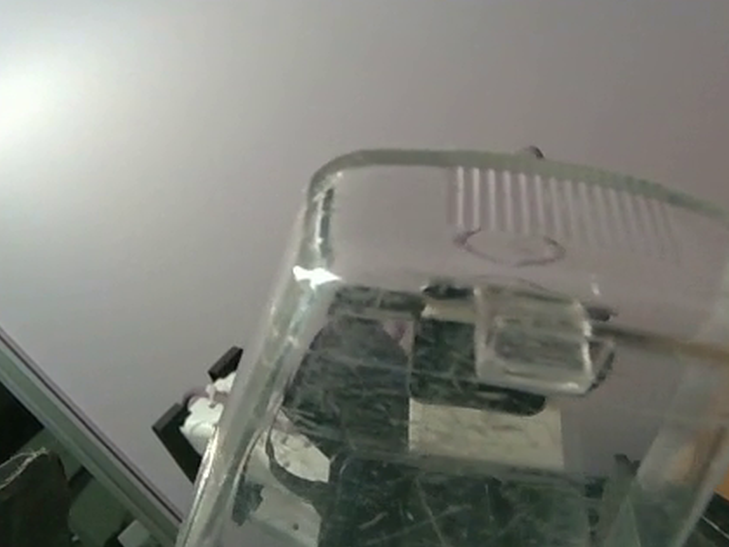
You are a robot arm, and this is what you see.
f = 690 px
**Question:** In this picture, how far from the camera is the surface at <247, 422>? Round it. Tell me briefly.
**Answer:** Depth: 6 centimetres.

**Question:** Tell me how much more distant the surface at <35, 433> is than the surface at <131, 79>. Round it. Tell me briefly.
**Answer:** About 15 centimetres further away.

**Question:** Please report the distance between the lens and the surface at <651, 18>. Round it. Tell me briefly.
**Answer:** Somewhere near 76 centimetres.

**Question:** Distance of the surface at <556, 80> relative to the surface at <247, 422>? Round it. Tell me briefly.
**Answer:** Looks like 77 centimetres.

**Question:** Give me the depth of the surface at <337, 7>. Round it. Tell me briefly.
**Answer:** Around 73 centimetres.

